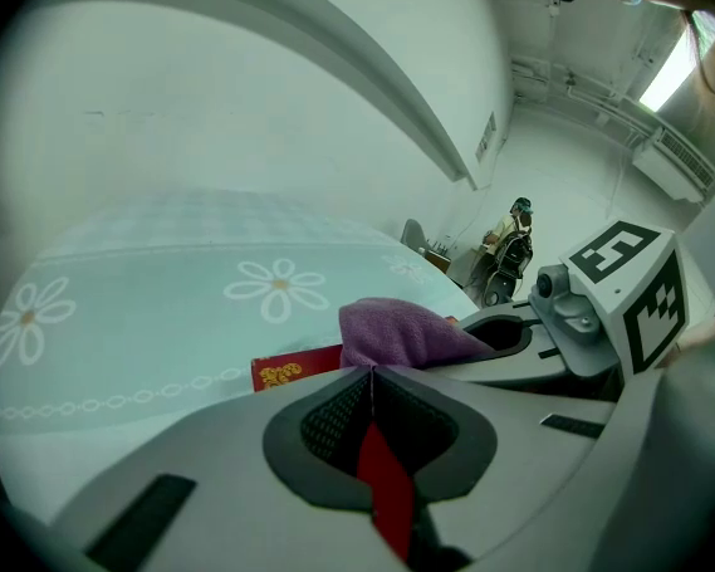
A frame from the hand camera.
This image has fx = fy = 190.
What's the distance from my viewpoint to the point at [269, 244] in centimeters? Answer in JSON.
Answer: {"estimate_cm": 36.3}
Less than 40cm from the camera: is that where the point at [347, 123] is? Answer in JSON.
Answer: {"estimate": false}
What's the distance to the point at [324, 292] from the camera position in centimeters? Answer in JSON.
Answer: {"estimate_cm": 30.1}
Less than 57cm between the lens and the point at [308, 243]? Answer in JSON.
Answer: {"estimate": true}
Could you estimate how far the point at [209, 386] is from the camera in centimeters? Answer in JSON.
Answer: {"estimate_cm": 13.1}
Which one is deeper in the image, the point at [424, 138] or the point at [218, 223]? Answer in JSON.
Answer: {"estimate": "point at [424, 138]"}
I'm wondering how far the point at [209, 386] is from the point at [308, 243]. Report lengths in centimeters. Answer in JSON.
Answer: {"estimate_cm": 35.3}
